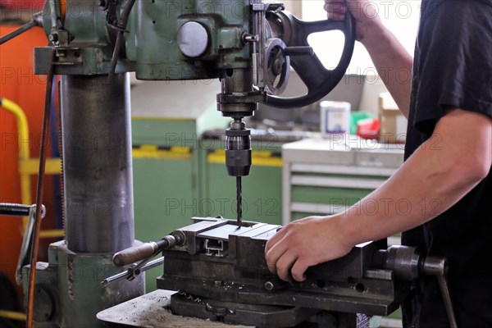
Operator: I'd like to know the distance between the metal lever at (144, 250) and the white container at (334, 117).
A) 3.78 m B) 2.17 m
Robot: B) 2.17 m
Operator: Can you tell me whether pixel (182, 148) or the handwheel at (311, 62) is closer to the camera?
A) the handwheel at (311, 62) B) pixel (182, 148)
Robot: A) the handwheel at (311, 62)
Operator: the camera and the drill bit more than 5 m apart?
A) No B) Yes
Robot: A) No
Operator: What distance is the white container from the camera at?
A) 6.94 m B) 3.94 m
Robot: B) 3.94 m
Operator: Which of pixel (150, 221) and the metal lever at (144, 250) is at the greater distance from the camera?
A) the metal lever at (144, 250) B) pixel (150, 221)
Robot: B) pixel (150, 221)
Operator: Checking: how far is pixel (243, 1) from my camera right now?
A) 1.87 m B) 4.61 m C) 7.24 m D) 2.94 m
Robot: A) 1.87 m
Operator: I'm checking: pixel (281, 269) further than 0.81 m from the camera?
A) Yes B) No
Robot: A) Yes
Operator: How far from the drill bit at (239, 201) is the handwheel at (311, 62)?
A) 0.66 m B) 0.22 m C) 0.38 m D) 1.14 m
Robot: C) 0.38 m
